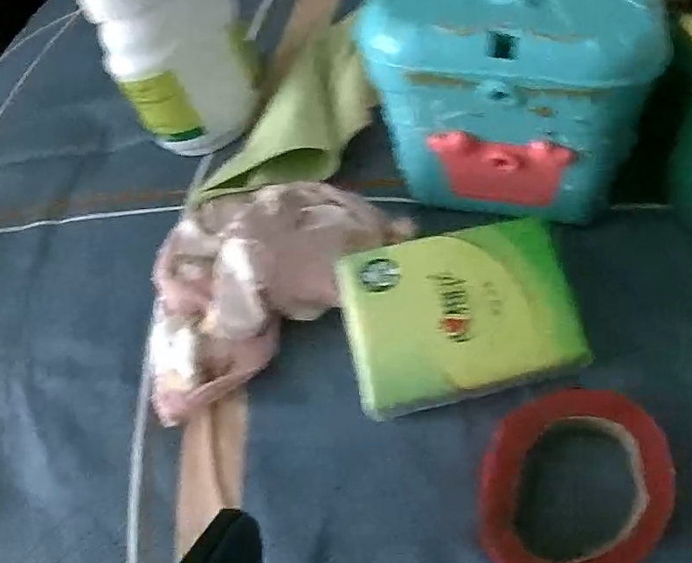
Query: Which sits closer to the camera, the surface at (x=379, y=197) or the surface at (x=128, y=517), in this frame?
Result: the surface at (x=128, y=517)
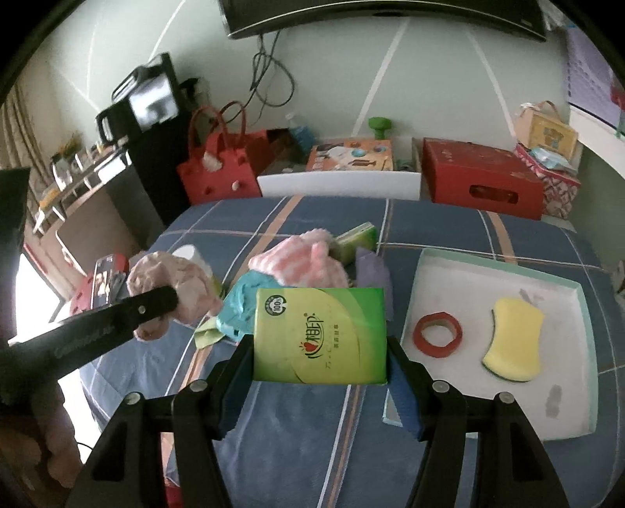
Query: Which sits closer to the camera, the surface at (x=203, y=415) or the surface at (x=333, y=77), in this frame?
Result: the surface at (x=203, y=415)
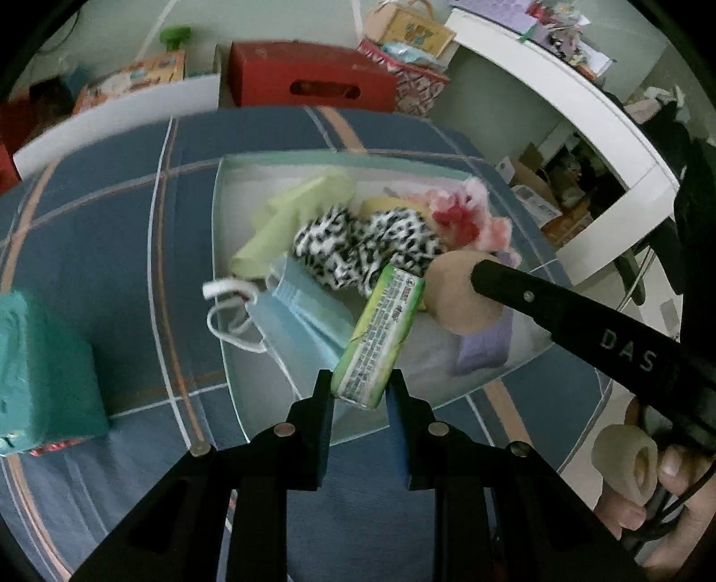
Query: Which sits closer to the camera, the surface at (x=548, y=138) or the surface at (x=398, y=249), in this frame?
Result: the surface at (x=398, y=249)
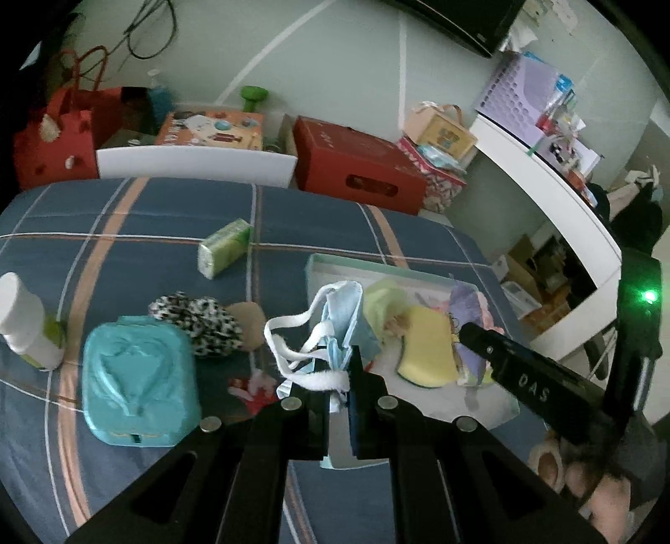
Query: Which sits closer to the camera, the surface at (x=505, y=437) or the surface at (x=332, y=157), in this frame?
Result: the surface at (x=505, y=437)
